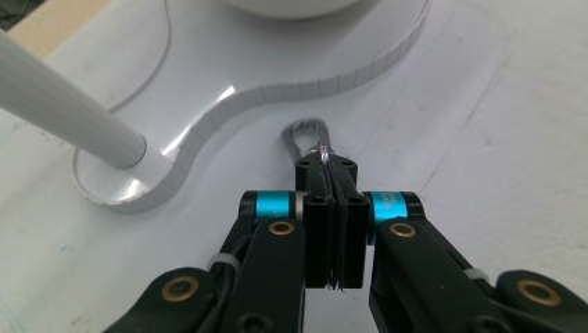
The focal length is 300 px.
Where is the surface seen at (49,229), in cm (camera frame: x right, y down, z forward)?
(-12.5, 3.2, 15.3)

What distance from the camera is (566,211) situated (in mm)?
135

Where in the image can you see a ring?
(305, 133)

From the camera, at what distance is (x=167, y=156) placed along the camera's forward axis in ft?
0.484

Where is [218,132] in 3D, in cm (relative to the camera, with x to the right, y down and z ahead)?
(-4.1, -1.9, 16.5)

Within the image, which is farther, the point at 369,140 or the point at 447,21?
the point at 447,21

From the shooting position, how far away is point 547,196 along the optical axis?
0.452ft

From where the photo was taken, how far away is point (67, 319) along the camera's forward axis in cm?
13.6

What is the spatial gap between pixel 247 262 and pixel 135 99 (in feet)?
0.460

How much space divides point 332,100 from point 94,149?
0.117m

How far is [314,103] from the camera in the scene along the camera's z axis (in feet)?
0.547

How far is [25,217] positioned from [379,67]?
204 millimetres

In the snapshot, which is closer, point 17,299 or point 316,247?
point 316,247

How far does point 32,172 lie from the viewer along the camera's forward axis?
16.6 centimetres

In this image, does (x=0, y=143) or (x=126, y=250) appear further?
(x=0, y=143)

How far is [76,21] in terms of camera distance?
232 millimetres

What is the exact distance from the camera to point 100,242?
0.485ft

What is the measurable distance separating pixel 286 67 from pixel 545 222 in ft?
0.470
